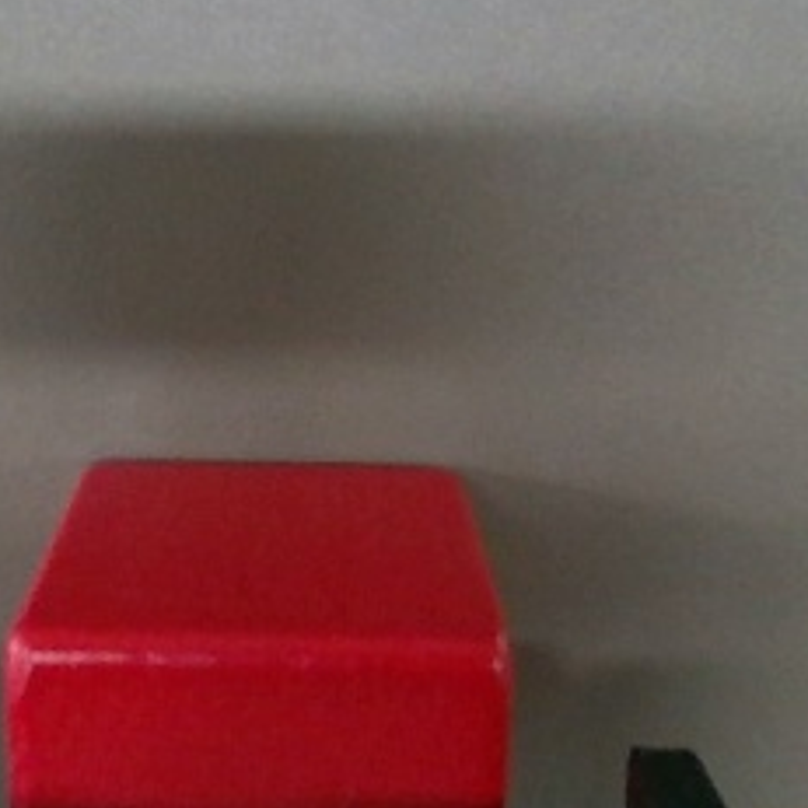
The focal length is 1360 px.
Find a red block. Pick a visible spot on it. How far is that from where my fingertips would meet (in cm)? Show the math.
Where the fingertips would meet: pixel (229, 778), depth ≈ 16.4 cm
Red block: pixel (253, 645), depth ≈ 13.2 cm
Forward = object depth - fingertip depth = 13.2 - 16.4 = -3.2 cm
Right of the fingertips ≈ 0.4 cm
Down from the fingertips ≈ -2.5 cm
Total distance = sqrt(forward^2 + right^2 + down^2) = sqrt((-3.2)^2 + 0.4^2 + (-2.5)^2) = 4.1 cm
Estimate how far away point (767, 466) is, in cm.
17.6
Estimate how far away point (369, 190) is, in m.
0.167
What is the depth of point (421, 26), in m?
0.163
